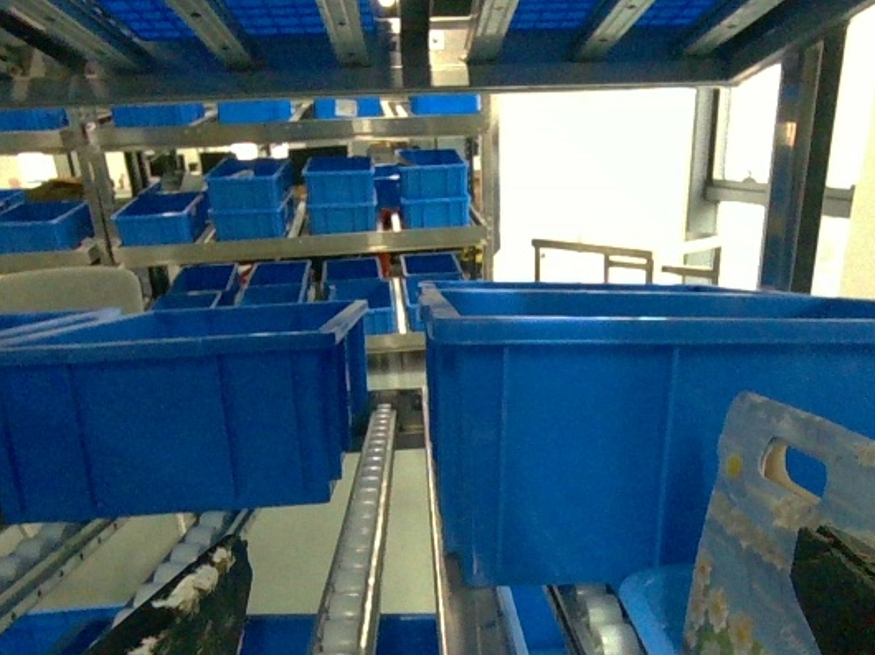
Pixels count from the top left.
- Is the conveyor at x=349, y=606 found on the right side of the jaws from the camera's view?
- No.
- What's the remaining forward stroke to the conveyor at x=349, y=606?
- 255 mm.
